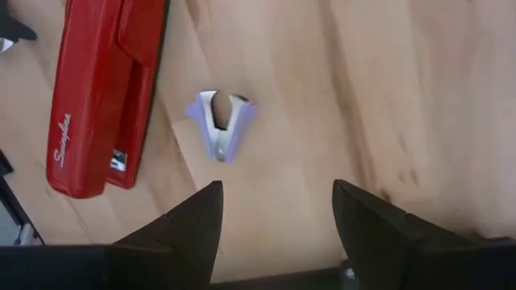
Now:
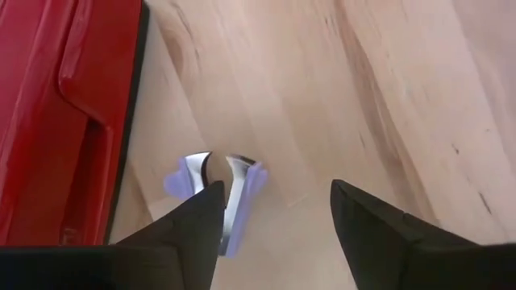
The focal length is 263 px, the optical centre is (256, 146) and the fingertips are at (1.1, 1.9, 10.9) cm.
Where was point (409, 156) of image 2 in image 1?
[356, 104]
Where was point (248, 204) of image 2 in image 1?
[242, 129]
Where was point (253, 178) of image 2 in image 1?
[246, 111]
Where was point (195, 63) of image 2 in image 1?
[208, 20]
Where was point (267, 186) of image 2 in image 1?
[255, 116]
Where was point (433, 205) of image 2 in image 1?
[368, 142]
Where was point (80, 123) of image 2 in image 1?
[128, 64]
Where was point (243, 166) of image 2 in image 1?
[240, 102]
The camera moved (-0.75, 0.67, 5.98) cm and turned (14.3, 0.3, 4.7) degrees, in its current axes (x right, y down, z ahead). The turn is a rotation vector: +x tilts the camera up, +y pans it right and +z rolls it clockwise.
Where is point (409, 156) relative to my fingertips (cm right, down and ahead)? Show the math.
Match in image 1: (356, 104)
Lens distortion: small
Without the rotation = (356, 104) rotated by (-14.3, -0.3, -4.7) degrees = (352, 162)
Disparity in x = 352 - 409 = -57 px
Pixels from centre = 352 - 256 = 96 px
Depth = (focal length · move right - pixels from centre · move ahead) / disparity = (263 · (-0.75) - 96 · 5.98) / (-57) = (-197.25 - 574.08) / (-57) = -771.33 / (-57) = 13.5 cm
Right of the camera = (x - centre x) · depth / focal length = (409 - 256) · 13.5 / 263 = 7.9 cm
Down from the camera = (y - centre y) · depth / focal length = (156 - 146) · 13.5 / 263 = 0.5 cm
Offset = (right, down, depth) - fingertips = (7.9, 0.5, 13.5) - (1.1, 1.9, 10.9) = (6.8, -1.4, 2.6) cm
Would closing now pinch that exact spot? no
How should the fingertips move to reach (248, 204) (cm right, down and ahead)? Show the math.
Match in image 1: (242, 129)
Lens distortion: small
Without the rotation = (242, 129) rotated by (-14.3, -0.3, -4.7) degrees = (242, 196)
Disparity in y = 196 - 204 = -8 px, too small to triangulate
Estimated depth ≈ 13.9 cm
Right of the camera = (x - centre x) · depth / focal length = (248 - 256) · 13.9 / 263 = -0.4 cm
Down from the camera = (y - centre y) · depth / focal length = (204 - 146) · 13.9 / 263 = 3.1 cm
Offset = (right, down, depth) - fingertips = (-0.4, 3.1, 13.9) - (1.1, 1.9, 10.9) = (-1.5, 1.2, 3.0) cm
Would closing now pinch that exact spot? no
